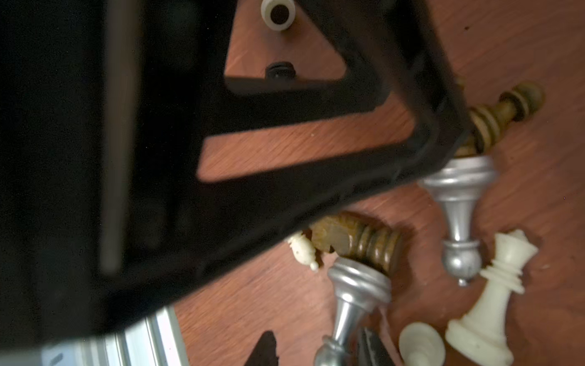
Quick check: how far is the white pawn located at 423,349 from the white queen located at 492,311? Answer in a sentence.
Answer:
The real-world distance between the white pawn located at 423,349 and the white queen located at 492,311 is approximately 2.9 centimetres.
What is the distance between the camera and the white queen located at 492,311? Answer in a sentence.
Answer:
Seen from the camera, the white queen located at 492,311 lies at a depth of 8.1 centimetres.
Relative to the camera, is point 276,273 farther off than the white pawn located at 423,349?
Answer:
Yes
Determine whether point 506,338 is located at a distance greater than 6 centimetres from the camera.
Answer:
Yes
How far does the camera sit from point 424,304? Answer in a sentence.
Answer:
Point 424,304 is at a depth of 9.8 centimetres.
